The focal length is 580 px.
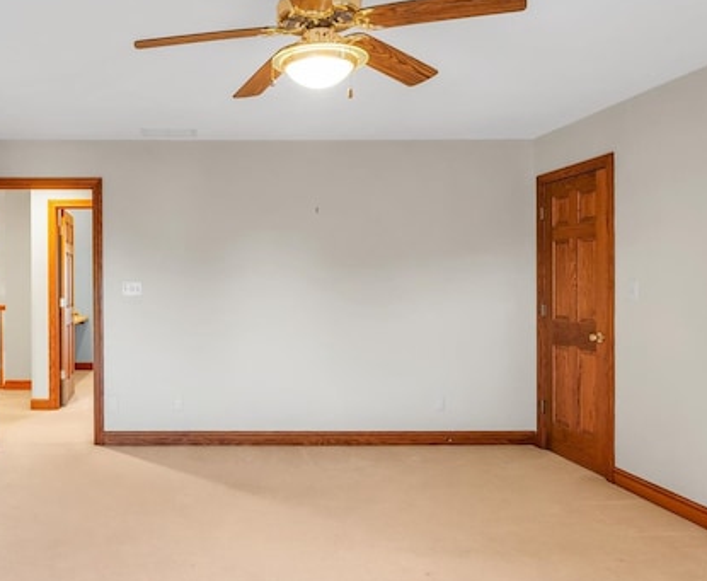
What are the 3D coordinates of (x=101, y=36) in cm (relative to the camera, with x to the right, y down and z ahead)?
(-116, -117, 260)

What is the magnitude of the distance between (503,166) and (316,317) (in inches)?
79.0

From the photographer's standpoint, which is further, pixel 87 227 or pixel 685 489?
pixel 87 227

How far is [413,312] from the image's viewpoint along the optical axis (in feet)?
16.0

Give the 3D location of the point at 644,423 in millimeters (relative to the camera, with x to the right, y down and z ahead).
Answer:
(1796, 815, 3724)

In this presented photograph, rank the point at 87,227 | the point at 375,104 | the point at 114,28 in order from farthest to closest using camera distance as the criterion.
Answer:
the point at 87,227, the point at 375,104, the point at 114,28

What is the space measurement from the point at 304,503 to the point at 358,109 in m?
2.54

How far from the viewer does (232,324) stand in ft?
15.6

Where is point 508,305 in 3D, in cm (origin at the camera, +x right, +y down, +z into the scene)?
(128, 12, 490)

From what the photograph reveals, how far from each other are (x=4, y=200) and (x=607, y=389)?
676 cm

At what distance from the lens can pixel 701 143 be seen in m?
3.26

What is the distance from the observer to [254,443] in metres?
4.76

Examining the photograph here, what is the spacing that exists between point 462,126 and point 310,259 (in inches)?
62.6

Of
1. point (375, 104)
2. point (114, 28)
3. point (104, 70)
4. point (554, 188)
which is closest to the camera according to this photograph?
point (114, 28)

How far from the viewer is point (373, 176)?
4.84m

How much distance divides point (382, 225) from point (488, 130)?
1.12 meters

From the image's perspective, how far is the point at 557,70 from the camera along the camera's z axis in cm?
321

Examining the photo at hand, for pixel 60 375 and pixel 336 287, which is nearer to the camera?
pixel 336 287

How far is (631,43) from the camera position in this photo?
2844 mm

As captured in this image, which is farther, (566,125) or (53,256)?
(53,256)

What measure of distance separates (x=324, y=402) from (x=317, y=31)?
342cm

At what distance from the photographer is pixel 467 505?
141 inches

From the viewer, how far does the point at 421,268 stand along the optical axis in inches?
191
